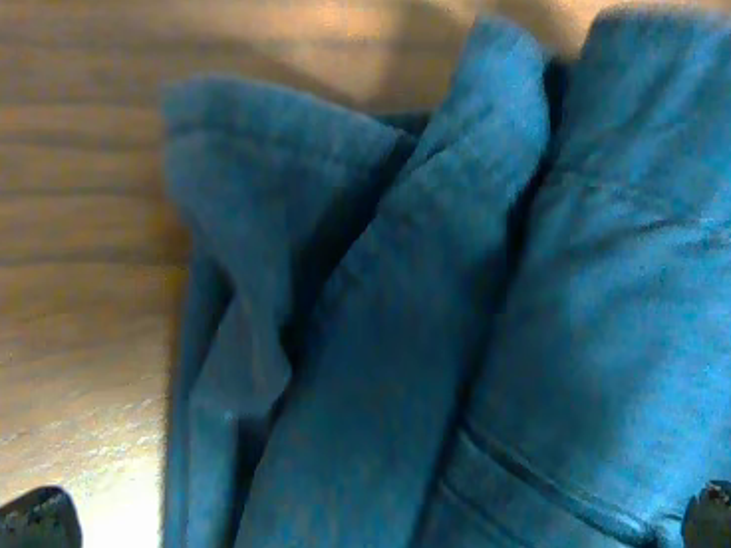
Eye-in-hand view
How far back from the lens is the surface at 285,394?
142 millimeters
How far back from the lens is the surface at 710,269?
133 millimeters
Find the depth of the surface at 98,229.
147 millimeters
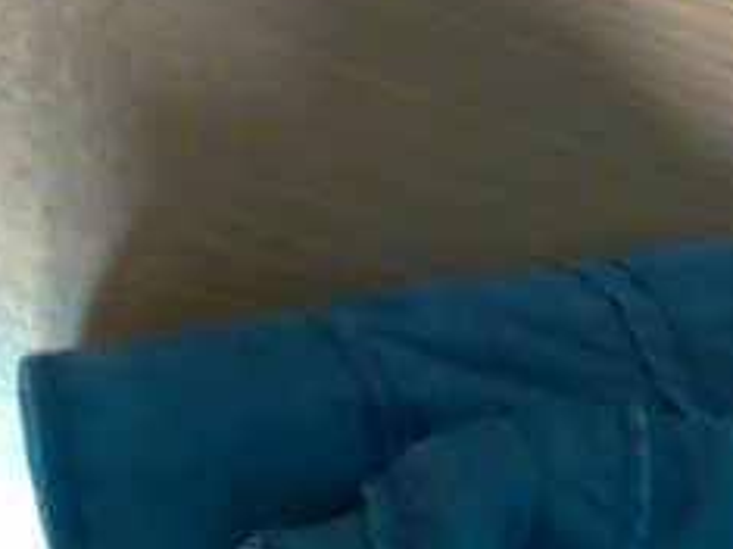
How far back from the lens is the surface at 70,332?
188 millimeters
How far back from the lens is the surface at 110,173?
190 millimeters
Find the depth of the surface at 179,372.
179 millimeters
